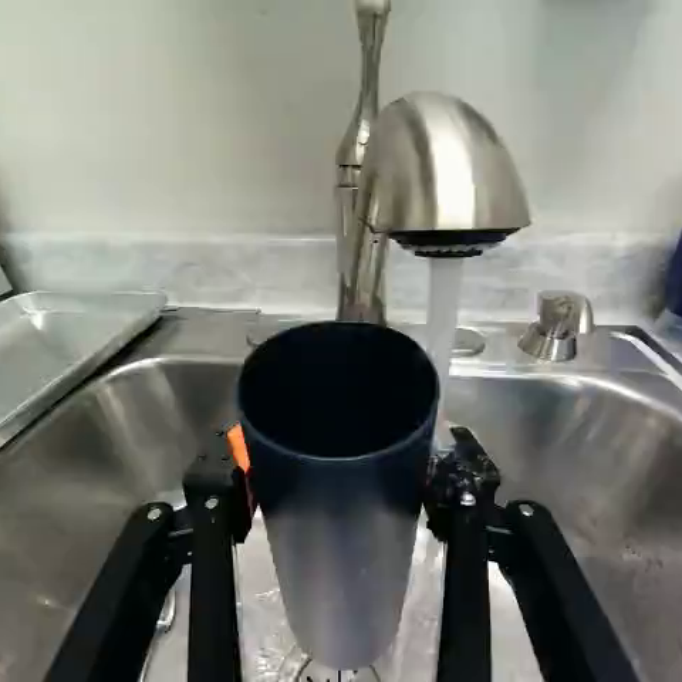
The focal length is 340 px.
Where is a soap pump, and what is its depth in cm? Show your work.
Position in the image: (557, 324)
Opposite edges: (545, 360), (573, 291)
Size in the image = √((573 - 545)² + (360 - 291)²) = 74 px
Real size ≈ 6.9 cm
Distance = focal length × real size / size in the image = 340 × 6.9 / 74 = 31.7 cm
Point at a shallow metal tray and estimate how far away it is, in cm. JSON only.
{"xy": [10, 377], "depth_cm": 34.9}
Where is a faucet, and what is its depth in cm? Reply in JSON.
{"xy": [449, 171], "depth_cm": 11.2}
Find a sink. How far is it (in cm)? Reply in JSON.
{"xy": [607, 453], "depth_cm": 30.4}
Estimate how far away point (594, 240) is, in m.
0.37
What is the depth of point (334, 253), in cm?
41.7
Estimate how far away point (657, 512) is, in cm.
26.8
